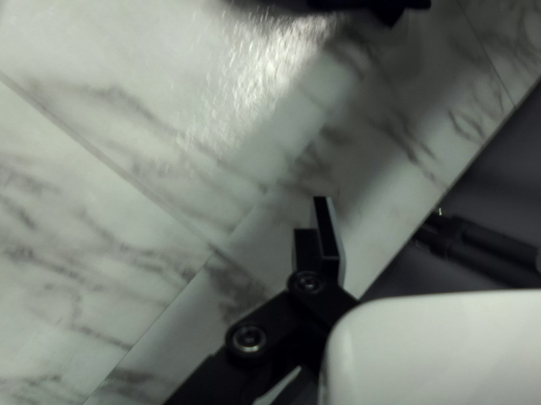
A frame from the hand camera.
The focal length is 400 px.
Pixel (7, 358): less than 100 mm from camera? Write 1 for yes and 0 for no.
0

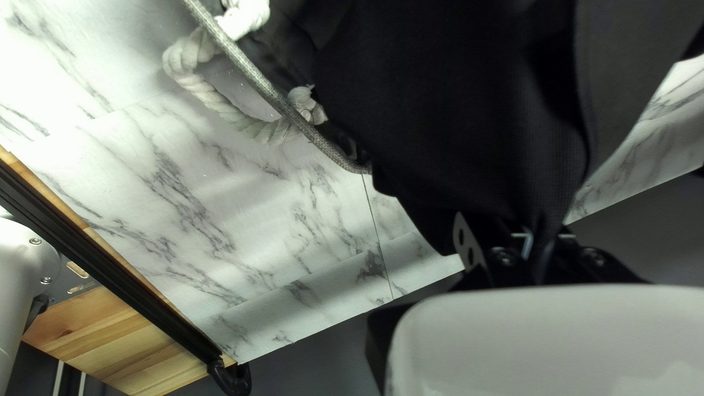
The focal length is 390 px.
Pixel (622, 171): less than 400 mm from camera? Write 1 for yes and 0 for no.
0

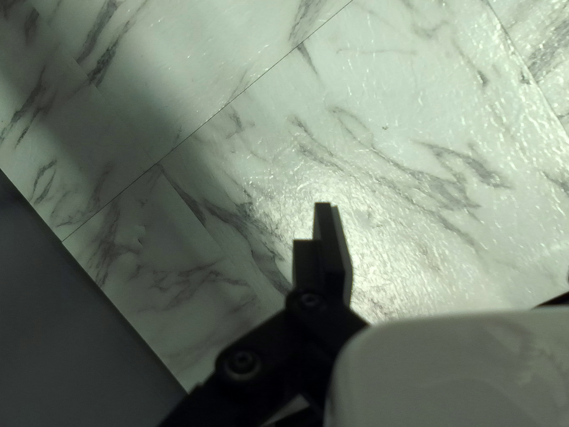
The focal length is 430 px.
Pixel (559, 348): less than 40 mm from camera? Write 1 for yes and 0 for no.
0

